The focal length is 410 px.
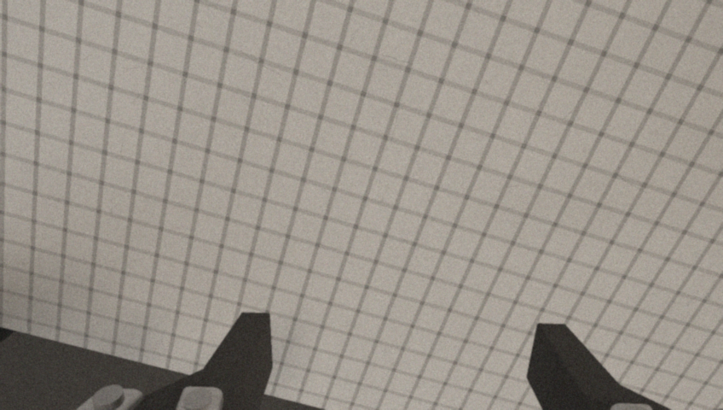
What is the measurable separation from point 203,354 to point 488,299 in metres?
0.151

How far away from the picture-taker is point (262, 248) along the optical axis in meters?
0.196

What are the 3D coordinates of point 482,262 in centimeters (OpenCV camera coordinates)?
(5.8, 2.8, 19.7)

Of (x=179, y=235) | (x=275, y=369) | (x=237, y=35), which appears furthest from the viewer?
(x=275, y=369)

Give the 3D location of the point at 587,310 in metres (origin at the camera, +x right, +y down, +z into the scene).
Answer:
(0.113, 0.053, 0.205)

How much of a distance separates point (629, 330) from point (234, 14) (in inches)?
9.34

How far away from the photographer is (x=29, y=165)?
0.185 m

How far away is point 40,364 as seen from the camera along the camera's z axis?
1.179 meters

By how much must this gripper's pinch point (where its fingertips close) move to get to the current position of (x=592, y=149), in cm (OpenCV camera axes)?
(9.1, -5.9, 7.8)

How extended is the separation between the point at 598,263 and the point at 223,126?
185mm

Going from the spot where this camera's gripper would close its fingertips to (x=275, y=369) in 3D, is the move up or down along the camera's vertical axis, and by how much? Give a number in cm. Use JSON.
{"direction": "down", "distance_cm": 5.4}

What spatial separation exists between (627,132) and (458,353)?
0.131 meters

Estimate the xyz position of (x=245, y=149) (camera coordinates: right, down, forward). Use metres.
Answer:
(-0.051, -0.024, 0.181)

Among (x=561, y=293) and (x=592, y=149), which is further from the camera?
(x=561, y=293)

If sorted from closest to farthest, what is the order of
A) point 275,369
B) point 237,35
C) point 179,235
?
point 237,35 → point 179,235 → point 275,369

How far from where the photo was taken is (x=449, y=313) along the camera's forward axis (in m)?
0.207

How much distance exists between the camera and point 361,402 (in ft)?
0.745

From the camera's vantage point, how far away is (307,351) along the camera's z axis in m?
0.216

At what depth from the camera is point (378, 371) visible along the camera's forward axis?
0.220 metres

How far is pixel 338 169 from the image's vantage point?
183mm

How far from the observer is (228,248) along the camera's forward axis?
7.75 inches

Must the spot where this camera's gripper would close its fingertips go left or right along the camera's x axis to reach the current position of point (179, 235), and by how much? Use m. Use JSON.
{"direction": "left", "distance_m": 0.096}

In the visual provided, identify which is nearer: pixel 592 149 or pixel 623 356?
pixel 592 149

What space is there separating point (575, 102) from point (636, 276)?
3.64 inches

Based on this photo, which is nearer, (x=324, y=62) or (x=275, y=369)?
(x=324, y=62)

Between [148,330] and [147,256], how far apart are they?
0.141 ft

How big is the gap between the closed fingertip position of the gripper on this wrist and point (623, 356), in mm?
176
